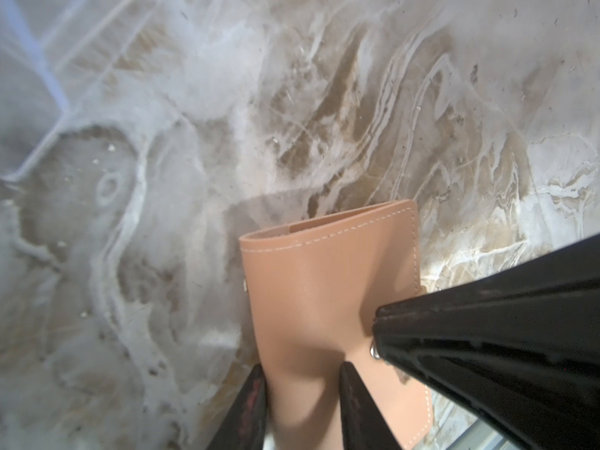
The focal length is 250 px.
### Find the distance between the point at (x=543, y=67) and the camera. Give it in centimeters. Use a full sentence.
The point at (x=543, y=67) has a depth from the camera of 17.1cm.

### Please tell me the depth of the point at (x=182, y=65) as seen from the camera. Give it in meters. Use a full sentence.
From the lens, the point at (x=182, y=65) is about 0.080m away.

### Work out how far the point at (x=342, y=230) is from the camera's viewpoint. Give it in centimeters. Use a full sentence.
Measured from the camera, the point at (x=342, y=230) is 8.3cm away.

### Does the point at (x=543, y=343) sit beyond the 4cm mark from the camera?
Yep.

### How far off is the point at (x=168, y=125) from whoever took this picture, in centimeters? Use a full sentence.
Along the camera's viewing axis, the point at (x=168, y=125) is 7.9cm out.

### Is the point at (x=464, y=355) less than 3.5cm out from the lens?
Nope.

